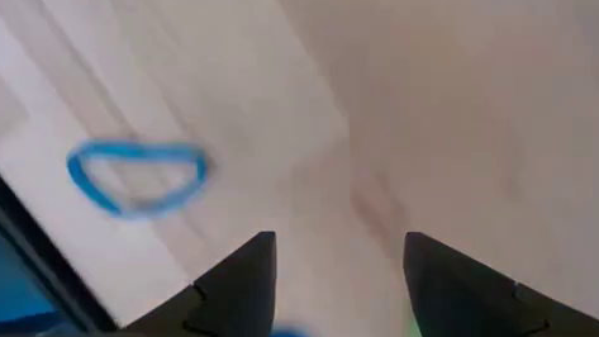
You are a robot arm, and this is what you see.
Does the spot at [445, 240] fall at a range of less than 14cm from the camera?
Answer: no
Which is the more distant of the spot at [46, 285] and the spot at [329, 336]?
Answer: spot at [46, 285]
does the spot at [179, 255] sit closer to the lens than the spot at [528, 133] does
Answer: no
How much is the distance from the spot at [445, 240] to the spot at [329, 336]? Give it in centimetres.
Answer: 8.1
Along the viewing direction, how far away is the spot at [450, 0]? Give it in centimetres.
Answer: 15.0
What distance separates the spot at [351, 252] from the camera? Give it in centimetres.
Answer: 19.2
